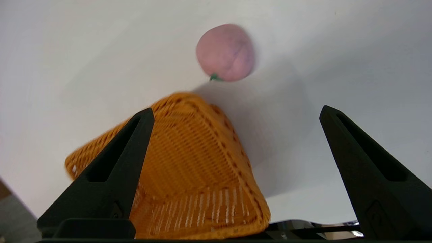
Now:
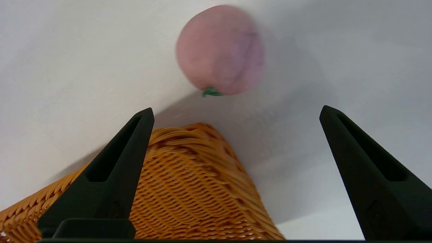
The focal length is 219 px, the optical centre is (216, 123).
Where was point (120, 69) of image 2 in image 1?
[159, 62]
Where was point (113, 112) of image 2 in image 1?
[151, 93]
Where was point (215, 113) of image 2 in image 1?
[222, 98]
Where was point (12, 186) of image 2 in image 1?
hidden
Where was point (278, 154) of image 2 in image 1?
[269, 133]
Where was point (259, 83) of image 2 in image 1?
[254, 76]
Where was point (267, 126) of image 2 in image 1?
[260, 110]
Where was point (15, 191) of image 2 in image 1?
hidden
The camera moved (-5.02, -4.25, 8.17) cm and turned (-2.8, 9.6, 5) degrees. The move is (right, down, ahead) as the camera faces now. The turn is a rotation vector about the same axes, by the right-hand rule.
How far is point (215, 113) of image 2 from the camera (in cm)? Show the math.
Same point in image 1: (222, 98)
Lens distortion: small
Corrected for the turn = (222, 98) rotated by (2.8, -9.6, -5) degrees = (182, 88)
Parallax in x = 182 − 215 = -33 px
Pixels from centre = 182 − 216 = -34 px
Depth = (focal length × move right − pixels from centre × move ahead) ÷ parallax = (219 × (-5.02) − (-34) × 8.17) ÷ (-33) = (-1099.38 − (-277.78)) ÷ (-33) = -821.6 ÷ (-33) = 24.9 cm
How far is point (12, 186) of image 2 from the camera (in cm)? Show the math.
Same point in image 1: hidden, so can't triangulate
Depth ≈ 35.3 cm
